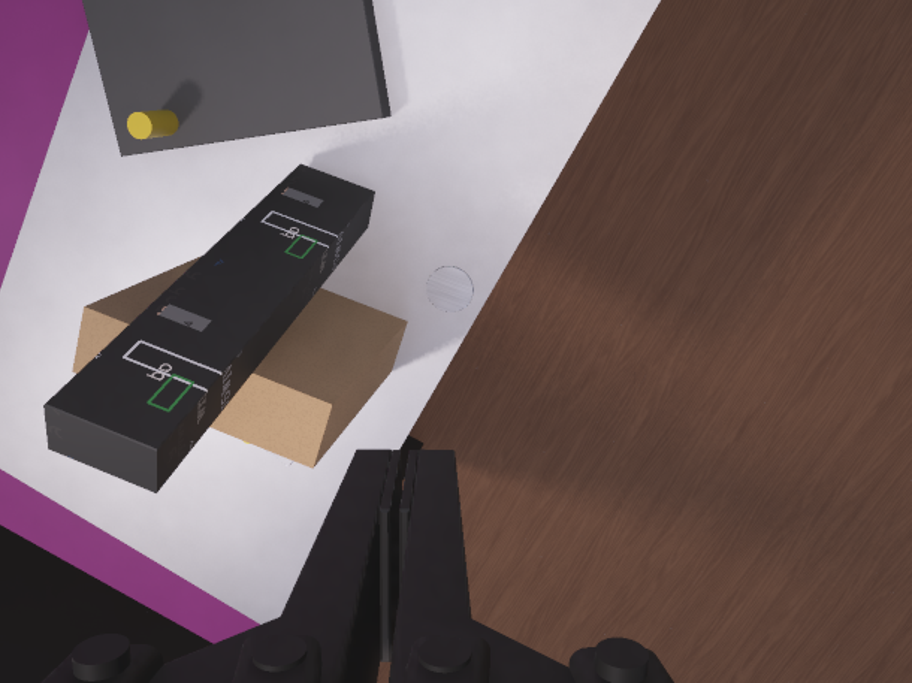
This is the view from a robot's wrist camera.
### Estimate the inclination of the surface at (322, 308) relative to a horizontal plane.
90°

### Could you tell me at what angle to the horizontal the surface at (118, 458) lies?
19°

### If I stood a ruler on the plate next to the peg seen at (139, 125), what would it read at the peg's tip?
1 in

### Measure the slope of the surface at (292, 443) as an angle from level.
0°

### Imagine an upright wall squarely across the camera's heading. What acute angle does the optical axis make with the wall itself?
21°

